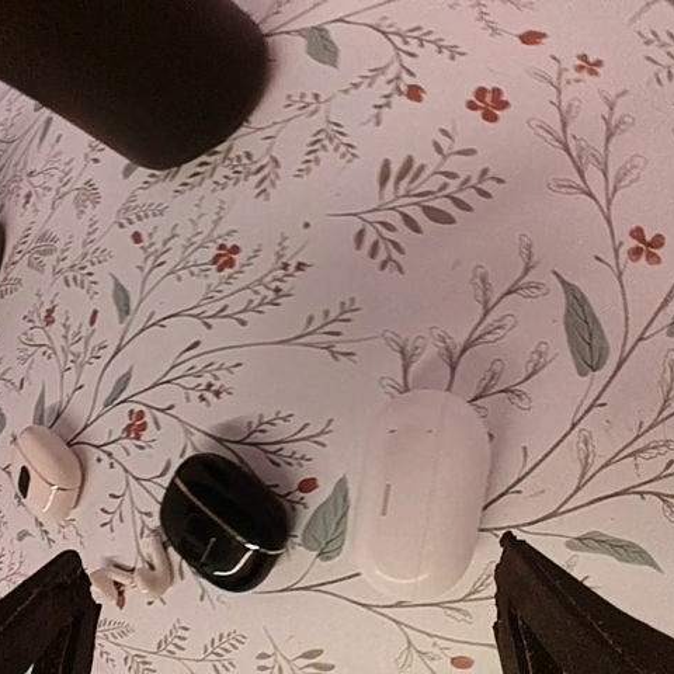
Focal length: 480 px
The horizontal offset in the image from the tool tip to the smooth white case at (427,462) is 3.9 centimeters right.
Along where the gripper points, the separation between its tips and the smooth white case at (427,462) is 3.9 centimeters.
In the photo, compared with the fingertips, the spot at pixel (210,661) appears lower.
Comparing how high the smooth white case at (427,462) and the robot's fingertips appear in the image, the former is higher.
